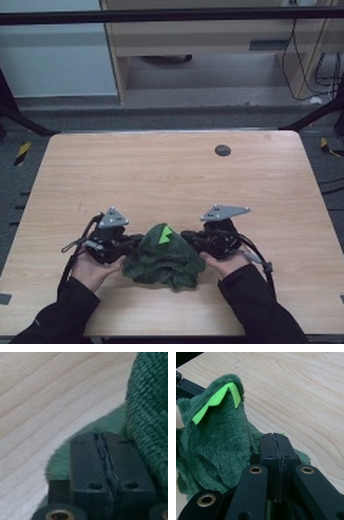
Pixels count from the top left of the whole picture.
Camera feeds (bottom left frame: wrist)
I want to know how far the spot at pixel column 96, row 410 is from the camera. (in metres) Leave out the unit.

0.199

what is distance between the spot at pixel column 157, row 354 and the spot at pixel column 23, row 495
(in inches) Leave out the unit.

3.9

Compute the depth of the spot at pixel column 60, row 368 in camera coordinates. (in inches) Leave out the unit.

8.2

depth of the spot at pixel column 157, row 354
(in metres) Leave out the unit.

0.097

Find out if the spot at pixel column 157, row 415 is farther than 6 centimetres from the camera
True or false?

true

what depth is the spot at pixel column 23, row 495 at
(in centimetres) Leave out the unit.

16.5

